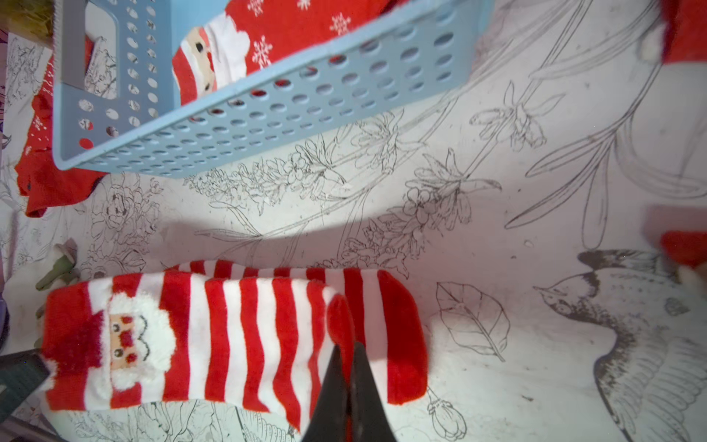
(1) Quick one: depth of pixel column 125, row 383?
Solution: Looks like 16.3 cm.
(2) Quick one: depth of pixel column 523, row 100?
Solution: Looks like 14.3 cm.
(3) Quick one: depth of pixel column 115, row 306?
Solution: Looks like 16.4 cm.
(4) Quick one: depth of pixel column 197, row 266?
Solution: Looks like 22.2 cm.
